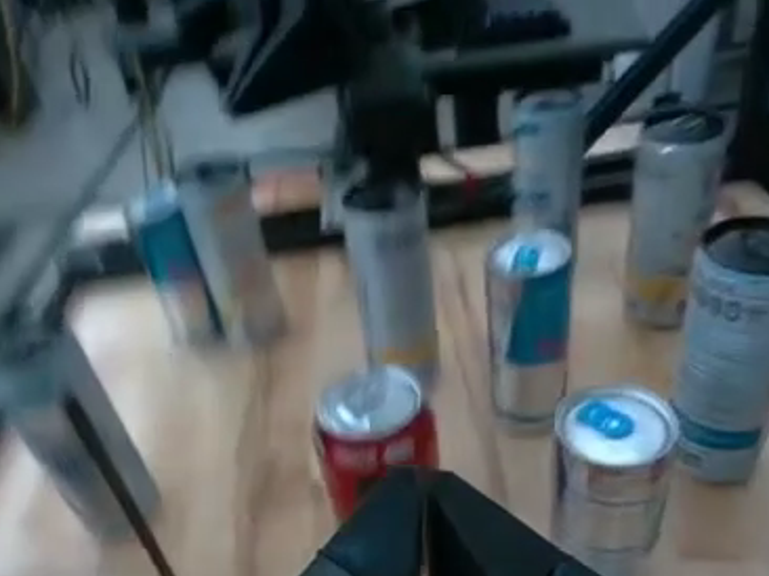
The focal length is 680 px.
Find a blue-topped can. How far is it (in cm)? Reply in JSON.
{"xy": [528, 286], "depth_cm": 40.1}
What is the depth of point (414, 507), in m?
0.088
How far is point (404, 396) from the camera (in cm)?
35.1
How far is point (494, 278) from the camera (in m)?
0.412
